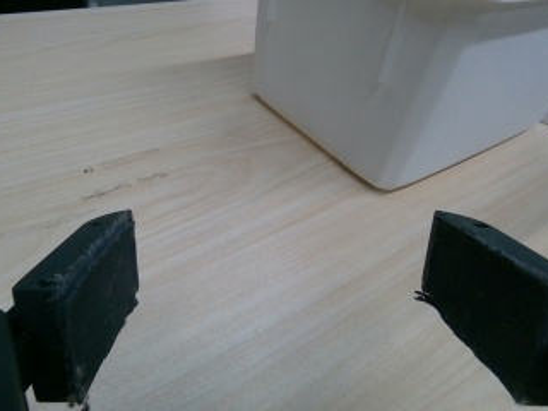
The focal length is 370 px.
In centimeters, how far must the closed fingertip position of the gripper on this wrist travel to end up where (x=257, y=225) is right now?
10.4

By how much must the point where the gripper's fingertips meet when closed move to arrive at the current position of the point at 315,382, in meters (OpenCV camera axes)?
(0.016, 0.067, 0.043)

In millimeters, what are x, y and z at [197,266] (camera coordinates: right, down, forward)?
(-40, 31, 190)

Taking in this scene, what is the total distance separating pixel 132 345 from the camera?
0.156 meters

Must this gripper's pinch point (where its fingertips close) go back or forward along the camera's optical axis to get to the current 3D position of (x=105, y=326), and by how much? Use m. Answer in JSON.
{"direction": "back", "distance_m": 0.036}

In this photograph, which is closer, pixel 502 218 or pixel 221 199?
pixel 221 199

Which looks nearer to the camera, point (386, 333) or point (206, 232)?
point (386, 333)

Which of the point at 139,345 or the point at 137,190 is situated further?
the point at 137,190

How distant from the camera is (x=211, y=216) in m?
0.216

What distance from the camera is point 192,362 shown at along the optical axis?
0.507 ft

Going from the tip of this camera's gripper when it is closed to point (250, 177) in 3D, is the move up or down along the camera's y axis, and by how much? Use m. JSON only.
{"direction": "up", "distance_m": 0.026}

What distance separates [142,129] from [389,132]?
6.76 inches

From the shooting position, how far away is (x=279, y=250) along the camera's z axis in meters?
0.205

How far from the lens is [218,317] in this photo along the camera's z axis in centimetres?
17.1

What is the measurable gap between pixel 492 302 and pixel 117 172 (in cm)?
21.5

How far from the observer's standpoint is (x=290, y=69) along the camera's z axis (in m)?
0.274

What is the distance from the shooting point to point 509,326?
3.04 inches

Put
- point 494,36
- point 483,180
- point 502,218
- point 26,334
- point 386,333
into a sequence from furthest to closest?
point 483,180, point 502,218, point 494,36, point 386,333, point 26,334

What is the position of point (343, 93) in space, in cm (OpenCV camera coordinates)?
(4.4, -7.3, 24.5)

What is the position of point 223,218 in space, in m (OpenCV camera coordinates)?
(-0.030, 0.008, 0.217)

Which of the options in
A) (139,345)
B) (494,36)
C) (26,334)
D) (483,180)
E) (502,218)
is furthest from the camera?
(483,180)

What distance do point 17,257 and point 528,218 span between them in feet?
1.004

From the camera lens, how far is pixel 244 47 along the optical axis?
1.329 feet

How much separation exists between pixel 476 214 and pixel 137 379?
8.77 inches

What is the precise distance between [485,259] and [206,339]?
0.393 feet

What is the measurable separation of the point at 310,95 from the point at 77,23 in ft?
1.002

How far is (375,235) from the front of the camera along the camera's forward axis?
225 millimetres
